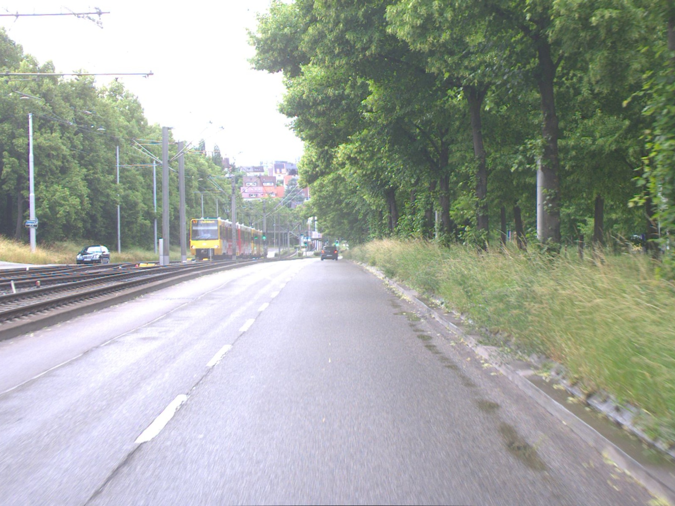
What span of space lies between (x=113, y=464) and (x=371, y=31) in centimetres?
2425

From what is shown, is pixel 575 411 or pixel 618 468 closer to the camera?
pixel 618 468

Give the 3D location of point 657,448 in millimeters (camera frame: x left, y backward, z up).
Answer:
(-2110, -9534, -1278)

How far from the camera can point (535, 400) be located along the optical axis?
13.0m

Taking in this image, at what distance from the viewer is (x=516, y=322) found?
57.2 feet

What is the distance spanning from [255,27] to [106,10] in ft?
24.3

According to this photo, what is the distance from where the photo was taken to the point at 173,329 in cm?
2164

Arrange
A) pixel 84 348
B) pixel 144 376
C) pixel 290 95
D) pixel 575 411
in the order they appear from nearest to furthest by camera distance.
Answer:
1. pixel 575 411
2. pixel 144 376
3. pixel 84 348
4. pixel 290 95

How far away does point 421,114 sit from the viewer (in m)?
37.7

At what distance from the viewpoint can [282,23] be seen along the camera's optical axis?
111ft

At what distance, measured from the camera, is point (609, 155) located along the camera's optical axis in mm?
41339

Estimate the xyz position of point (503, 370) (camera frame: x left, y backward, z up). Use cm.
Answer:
(-179, -1553, -126)

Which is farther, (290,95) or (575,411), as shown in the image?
(290,95)

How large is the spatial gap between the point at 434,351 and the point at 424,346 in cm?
61

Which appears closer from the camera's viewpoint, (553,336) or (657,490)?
(657,490)

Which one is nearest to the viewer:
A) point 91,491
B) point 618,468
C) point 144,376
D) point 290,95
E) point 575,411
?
point 91,491

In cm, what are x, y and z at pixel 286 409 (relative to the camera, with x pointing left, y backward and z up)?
(43, -1211, -130)

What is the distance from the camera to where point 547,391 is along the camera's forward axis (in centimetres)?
1283

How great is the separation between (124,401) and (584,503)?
5.48 m

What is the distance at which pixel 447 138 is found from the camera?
44.3 m

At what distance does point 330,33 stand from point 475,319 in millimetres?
12340

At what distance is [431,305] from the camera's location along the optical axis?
1134 inches

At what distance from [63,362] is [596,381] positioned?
6.50m
